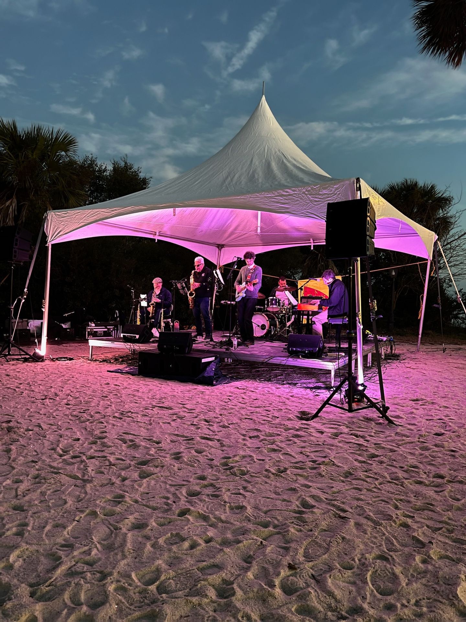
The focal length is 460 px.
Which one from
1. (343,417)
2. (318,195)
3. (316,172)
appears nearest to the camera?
(343,417)

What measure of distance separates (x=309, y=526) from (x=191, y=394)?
346 centimetres

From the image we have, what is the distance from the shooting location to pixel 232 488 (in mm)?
2805

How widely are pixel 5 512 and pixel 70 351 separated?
7.42m

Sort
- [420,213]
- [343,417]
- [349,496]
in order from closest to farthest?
[349,496]
[343,417]
[420,213]

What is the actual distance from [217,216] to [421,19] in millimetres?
6403

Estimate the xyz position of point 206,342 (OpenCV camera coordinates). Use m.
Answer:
(-0.49, 0.58, 8.60)

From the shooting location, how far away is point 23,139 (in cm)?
1017

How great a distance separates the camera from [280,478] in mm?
2975

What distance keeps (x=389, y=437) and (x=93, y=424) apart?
258 centimetres

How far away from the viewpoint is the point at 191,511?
2.48 m

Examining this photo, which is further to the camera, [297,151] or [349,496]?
[297,151]

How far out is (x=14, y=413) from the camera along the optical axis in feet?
14.7

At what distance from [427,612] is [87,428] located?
3052 mm

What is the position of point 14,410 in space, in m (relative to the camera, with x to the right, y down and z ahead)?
(-2.16, 0.98, 4.59)

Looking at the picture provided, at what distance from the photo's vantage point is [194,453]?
344 cm

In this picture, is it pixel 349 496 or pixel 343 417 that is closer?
pixel 349 496

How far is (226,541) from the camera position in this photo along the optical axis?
7.11 ft

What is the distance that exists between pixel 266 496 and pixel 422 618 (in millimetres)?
1153

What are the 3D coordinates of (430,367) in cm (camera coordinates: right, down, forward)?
(352, 100, 825)

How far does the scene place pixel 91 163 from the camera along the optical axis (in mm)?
17719

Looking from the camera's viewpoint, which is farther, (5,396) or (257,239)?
(257,239)

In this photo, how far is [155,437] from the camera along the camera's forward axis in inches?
151
